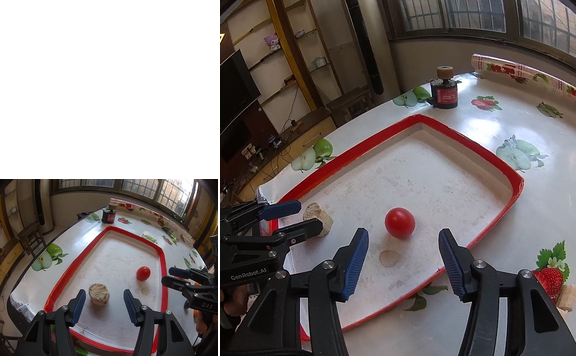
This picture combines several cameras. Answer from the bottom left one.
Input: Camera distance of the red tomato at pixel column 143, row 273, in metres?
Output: About 0.171 metres from the camera.
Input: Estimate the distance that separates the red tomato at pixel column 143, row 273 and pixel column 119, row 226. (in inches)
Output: roughly 10.3 inches
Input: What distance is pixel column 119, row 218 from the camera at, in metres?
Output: Around 0.415 metres.
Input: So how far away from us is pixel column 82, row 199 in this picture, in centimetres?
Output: Roughly 109.2 centimetres.
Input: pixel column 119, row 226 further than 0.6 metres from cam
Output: No
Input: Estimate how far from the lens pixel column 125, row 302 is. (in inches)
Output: Approximately 4.3 inches.
